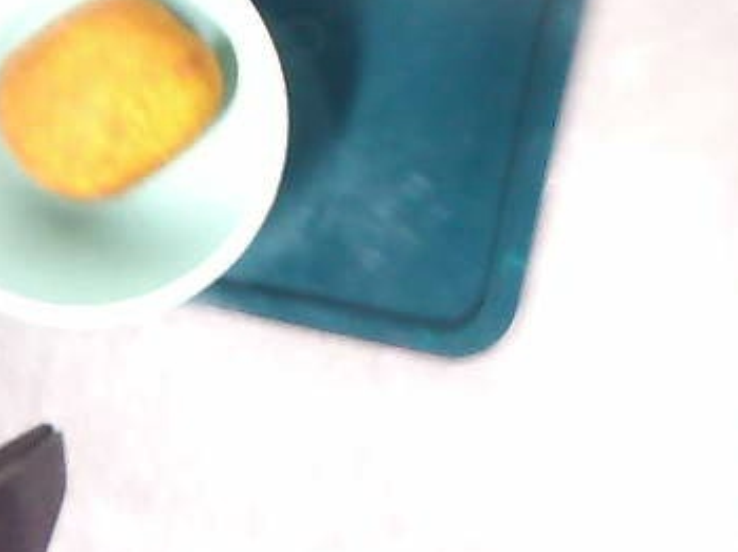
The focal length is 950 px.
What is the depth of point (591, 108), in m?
0.338
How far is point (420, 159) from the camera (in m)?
0.336
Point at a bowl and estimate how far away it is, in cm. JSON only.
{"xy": [51, 260], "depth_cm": 30.4}
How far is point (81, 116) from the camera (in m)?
0.295
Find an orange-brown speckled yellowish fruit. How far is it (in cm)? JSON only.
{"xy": [98, 100], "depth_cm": 29.4}
